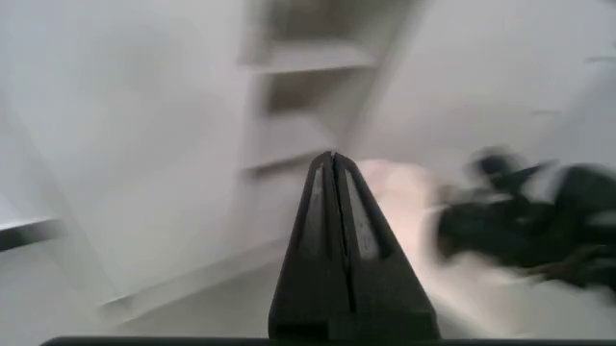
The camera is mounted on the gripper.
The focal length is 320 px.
I want to know how far the spot at (79, 230) is from the camera. (in metres) Reply in plain English.

In camera coordinates, the spot at (79, 230) has a depth of 0.410 m.

I want to know how far the spot at (391, 14) is from the camera. (in metres) Reply in plain English.

In camera coordinates, the spot at (391, 14) has a depth of 0.515 m.

I want to know how far the spot at (415, 30) is from the camera. (in metres) Reply in plain English.

In camera coordinates, the spot at (415, 30) has a depth of 0.523 m.

I want to know how far the spot at (127, 305) is from the camera. (in metres) Reply in plain English.

In camera coordinates, the spot at (127, 305) has a depth of 0.564 m.

I want to know how far the spot at (270, 68) is from the camera. (in metres) Reply in plain English.

In camera coordinates, the spot at (270, 68) has a depth of 0.429 m.

